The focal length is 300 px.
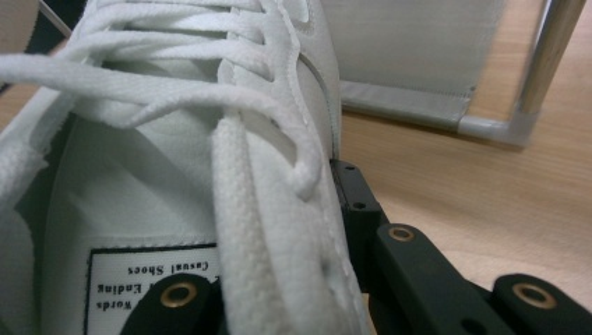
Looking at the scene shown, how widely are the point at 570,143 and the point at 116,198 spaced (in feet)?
0.717

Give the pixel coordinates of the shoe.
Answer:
(175,173)

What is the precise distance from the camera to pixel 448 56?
220mm

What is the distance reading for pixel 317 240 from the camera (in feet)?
0.201

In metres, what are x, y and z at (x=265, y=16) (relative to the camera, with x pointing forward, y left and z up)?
(0.105, 0.010, 0.052)

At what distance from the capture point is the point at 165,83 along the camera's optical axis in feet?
0.256

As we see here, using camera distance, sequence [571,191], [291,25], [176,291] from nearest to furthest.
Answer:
[176,291] → [291,25] → [571,191]

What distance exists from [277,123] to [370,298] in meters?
0.051

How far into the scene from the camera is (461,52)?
8.60 inches

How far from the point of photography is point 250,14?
10.3cm

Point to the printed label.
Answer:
(145, 284)

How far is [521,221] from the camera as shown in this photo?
5.95 inches

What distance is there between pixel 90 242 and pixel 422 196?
158 millimetres

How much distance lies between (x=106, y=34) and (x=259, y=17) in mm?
47

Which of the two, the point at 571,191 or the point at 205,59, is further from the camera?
the point at 571,191

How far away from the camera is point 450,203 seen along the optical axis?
166mm

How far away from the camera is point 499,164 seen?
16.9cm

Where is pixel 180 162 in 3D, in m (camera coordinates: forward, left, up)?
(0.096, 0.036, 0.001)

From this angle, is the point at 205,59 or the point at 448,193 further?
the point at 448,193
